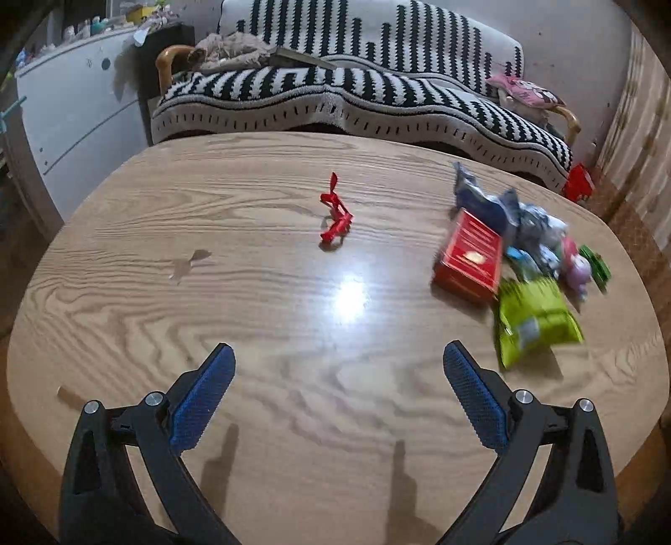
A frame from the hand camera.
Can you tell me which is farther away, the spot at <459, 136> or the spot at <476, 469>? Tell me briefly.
The spot at <459, 136> is more distant.
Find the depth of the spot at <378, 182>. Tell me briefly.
Somewhere near 299 millimetres.
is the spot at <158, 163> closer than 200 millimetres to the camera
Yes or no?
no
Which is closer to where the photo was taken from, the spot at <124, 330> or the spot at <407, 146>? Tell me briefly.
Looks like the spot at <124, 330>.
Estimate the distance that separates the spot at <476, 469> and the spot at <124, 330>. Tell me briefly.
It's about 285 millimetres.
